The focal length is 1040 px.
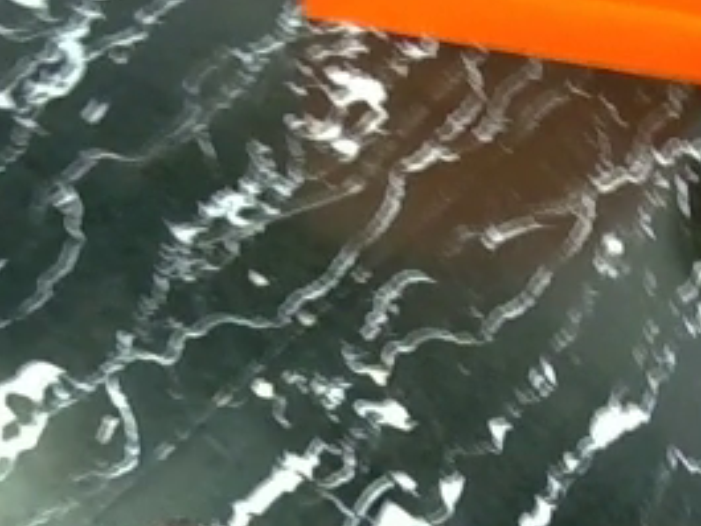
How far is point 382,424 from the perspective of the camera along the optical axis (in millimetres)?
448

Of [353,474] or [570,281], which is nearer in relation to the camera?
[353,474]

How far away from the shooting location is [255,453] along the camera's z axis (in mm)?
442

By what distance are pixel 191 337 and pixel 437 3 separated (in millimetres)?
183

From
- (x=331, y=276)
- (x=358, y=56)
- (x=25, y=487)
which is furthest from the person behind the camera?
(x=358, y=56)

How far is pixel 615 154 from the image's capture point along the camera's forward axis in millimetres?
495

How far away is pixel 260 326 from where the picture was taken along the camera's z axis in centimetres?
46.0

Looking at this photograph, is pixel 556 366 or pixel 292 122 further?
pixel 292 122

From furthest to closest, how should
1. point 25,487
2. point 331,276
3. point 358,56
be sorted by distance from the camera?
point 358,56, point 331,276, point 25,487

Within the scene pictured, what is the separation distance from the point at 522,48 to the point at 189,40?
15.3cm

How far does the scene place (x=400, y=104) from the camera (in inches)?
19.56

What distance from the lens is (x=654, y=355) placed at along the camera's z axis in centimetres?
46.4

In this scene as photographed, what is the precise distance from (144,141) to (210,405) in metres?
0.12

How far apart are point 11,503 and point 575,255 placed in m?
0.26

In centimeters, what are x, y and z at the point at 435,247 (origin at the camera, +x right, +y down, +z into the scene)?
(3.9, -0.7, 47.5)

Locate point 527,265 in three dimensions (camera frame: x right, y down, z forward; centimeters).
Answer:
(8.1, 0.1, 47.5)

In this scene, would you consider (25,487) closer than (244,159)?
Yes

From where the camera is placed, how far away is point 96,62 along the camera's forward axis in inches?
19.48

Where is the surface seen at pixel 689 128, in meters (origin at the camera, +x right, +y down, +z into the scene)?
(0.165, -0.067, 0.502)

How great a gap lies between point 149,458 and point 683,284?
0.25m

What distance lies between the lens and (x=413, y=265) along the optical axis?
1.549ft

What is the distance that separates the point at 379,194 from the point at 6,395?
0.589ft

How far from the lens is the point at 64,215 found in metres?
0.47
